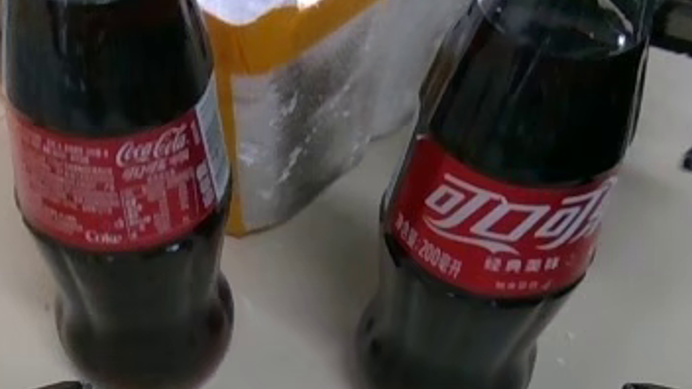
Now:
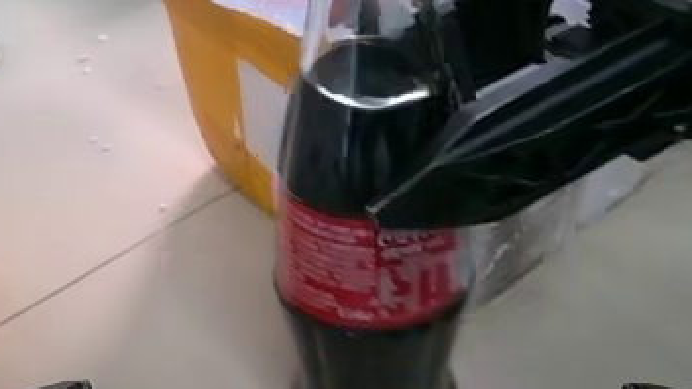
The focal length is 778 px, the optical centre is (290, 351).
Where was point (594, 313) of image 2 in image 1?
hidden
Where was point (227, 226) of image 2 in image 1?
[7, 149]
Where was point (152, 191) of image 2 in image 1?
out of view
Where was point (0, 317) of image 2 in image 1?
out of view
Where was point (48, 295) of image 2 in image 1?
out of view
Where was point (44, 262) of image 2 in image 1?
out of view
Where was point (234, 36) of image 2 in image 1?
out of view
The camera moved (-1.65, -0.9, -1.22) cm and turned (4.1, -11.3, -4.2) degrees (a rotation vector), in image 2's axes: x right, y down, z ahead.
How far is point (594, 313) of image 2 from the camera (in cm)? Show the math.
Match in image 1: hidden, so can't triangulate
Depth ~ 29.0 cm
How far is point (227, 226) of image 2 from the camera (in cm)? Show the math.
Match in image 1: (7, 149)
Lens distortion: small
Corrected for the turn = (7, 149) rotated by (-4.1, 11.3, 4.2) degrees = (186, 202)
Parallax in x = 186 - 227 = -41 px
Pixels from centre = 186 - 290 = -104 px
Depth = (focal length * move right - pixels from centre * move ahead) / parallax = (778 * (-1.65) - (-104) * (-1.22)) / (-41) = (-1283.7 - 126.88) / (-41) = -1410.58 / (-41) = 34.4 cm
